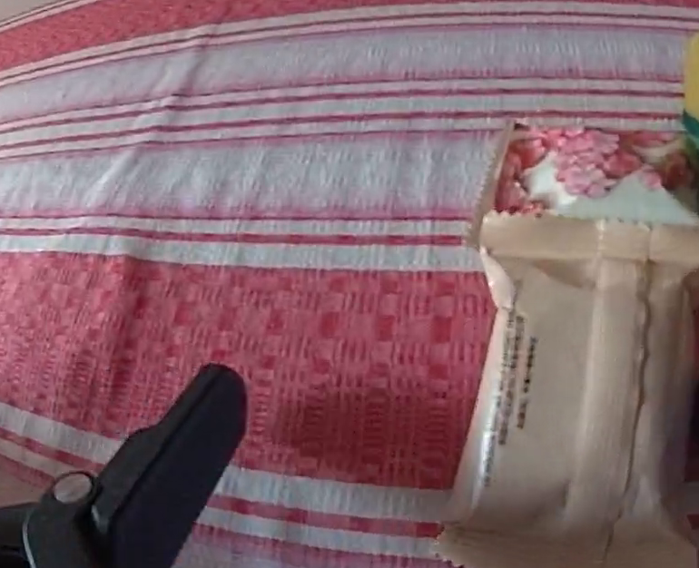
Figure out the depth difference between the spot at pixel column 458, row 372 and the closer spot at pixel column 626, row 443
It's 0.037 metres farther away.
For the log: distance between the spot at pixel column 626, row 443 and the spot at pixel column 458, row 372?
It's about 0.045 metres.
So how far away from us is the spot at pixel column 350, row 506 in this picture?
Looks like 0.116 metres.
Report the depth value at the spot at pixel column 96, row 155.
The camera is 0.200 metres from the spot at pixel column 96, row 155.
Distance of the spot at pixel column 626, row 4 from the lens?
Depth: 0.177 metres.
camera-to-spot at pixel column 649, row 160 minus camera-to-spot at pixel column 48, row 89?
Just about -0.122 metres.
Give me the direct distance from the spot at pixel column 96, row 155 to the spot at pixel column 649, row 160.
~0.193 metres
